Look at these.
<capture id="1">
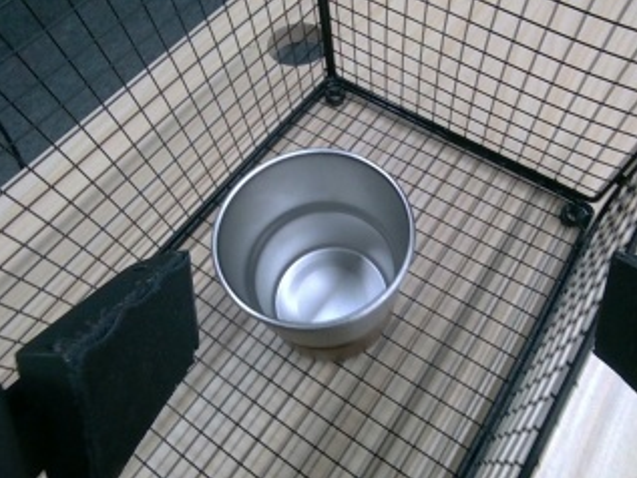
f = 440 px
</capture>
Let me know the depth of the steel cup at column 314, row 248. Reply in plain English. 25.6 centimeters from the camera.
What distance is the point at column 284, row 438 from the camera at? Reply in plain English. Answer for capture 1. I'd estimate 22.3 centimeters.
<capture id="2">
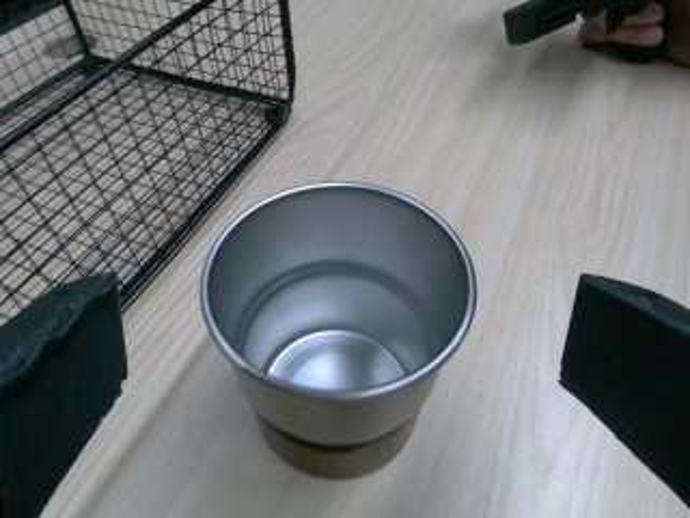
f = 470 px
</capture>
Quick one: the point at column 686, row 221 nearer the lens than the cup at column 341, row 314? No.
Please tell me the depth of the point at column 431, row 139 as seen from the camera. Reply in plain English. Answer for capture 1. 29.5 centimeters, roughly.
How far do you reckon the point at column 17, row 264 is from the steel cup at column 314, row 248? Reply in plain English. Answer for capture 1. Somewhere around 18.8 centimeters.
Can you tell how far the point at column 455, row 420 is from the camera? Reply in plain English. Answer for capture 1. Close to 21.6 centimeters.
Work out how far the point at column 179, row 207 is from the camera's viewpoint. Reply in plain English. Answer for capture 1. About 29.5 centimeters from the camera.
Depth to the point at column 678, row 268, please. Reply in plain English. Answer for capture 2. About 25.0 centimeters.
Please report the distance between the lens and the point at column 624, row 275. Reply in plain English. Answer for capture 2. 24.7 centimeters from the camera.
